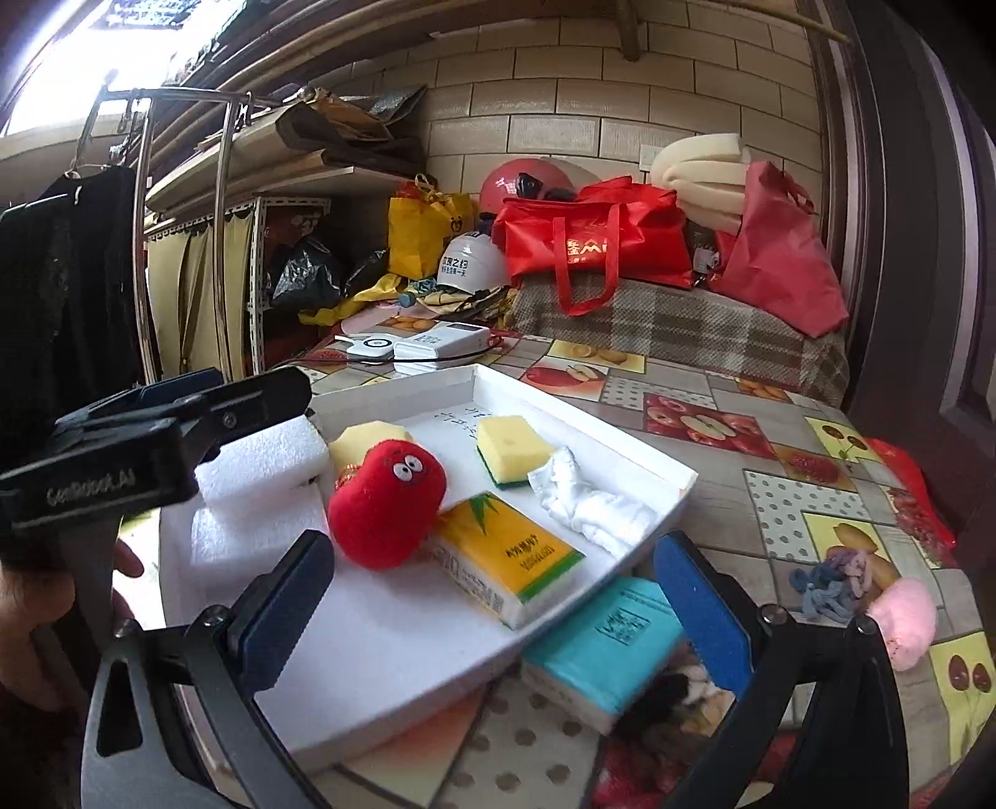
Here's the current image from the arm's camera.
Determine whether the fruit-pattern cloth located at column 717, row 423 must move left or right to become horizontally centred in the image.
left
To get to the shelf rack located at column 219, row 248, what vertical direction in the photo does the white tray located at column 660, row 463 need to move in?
up
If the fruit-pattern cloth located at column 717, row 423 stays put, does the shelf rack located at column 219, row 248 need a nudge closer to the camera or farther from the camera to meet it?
closer
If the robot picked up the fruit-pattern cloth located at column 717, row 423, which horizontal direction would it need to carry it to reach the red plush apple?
left
